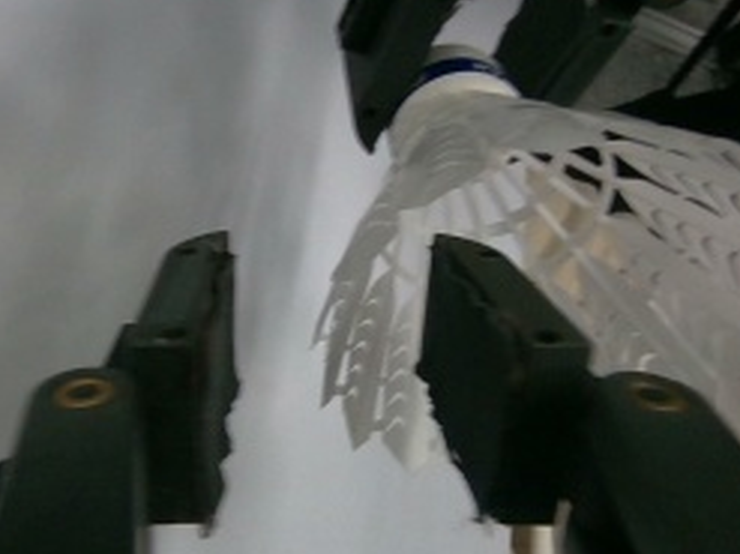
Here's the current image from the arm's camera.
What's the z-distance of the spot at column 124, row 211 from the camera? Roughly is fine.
Roughly 19 centimetres.
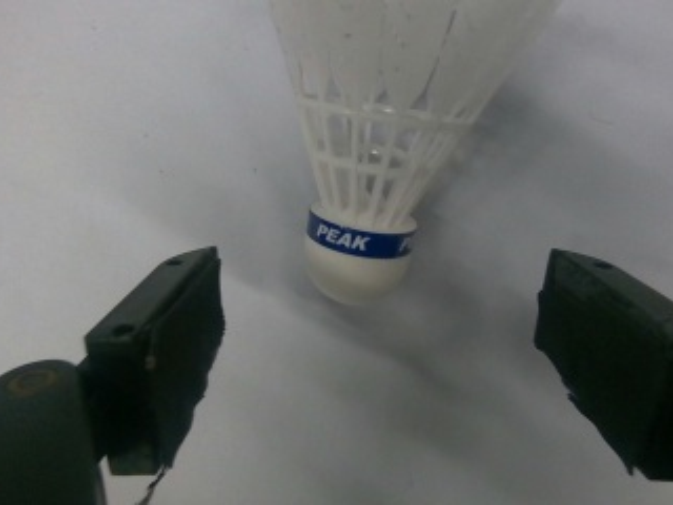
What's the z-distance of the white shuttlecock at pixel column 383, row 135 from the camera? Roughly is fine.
Roughly 9 centimetres.
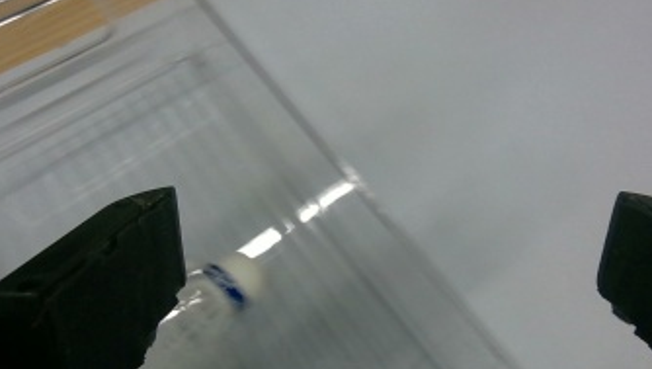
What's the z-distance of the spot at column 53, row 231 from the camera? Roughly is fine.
Roughly 23 centimetres.
